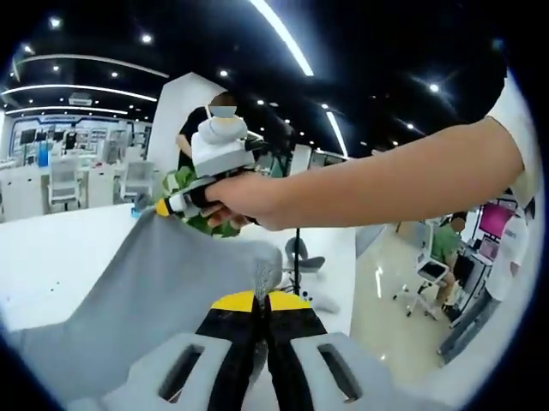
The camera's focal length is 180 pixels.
**Tell me the distance from the viewpoint to pixel (395, 255). Report lengths in feet.**
10.8 ft

**What's the camera depth reading for pixel (383, 308) in feet?**
5.4 ft

**Depth to pixel (305, 281), please. Report lengths in feet.**
1.9 ft

